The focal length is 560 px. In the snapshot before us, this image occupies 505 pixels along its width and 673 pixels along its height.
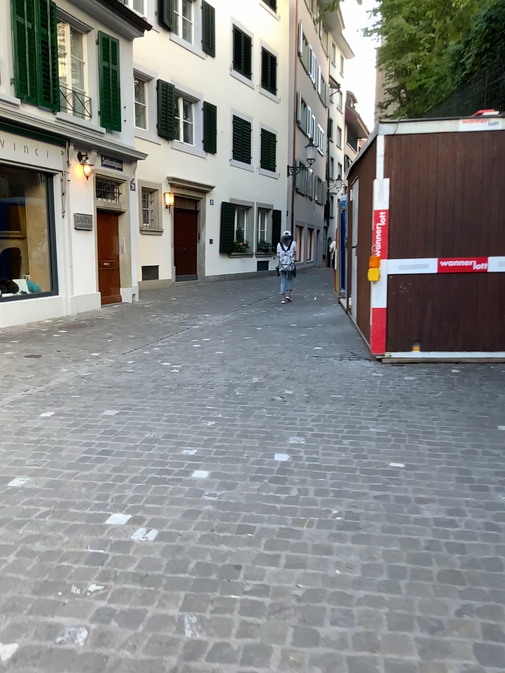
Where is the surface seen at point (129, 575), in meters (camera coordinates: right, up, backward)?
(-0.47, -0.95, -2.16)

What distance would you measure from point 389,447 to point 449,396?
1.31 m

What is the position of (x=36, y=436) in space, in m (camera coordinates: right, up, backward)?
(-1.45, -0.72, -3.78)

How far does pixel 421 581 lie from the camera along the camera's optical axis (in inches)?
82.3

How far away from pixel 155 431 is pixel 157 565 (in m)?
1.67

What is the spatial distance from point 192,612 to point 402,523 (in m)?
1.07

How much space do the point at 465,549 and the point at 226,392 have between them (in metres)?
2.78

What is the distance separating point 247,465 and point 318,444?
54 cm

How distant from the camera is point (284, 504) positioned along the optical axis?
273 cm

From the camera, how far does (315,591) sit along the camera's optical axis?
204cm

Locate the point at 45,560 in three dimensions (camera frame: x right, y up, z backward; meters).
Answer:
(-0.84, -0.94, -2.29)

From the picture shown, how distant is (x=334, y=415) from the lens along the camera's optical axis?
4.10 m

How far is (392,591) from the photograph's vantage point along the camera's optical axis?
2.03m

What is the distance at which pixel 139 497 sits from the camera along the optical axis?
2.85 meters

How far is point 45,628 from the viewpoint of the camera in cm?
186

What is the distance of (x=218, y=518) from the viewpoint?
2615mm

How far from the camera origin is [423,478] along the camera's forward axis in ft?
9.75
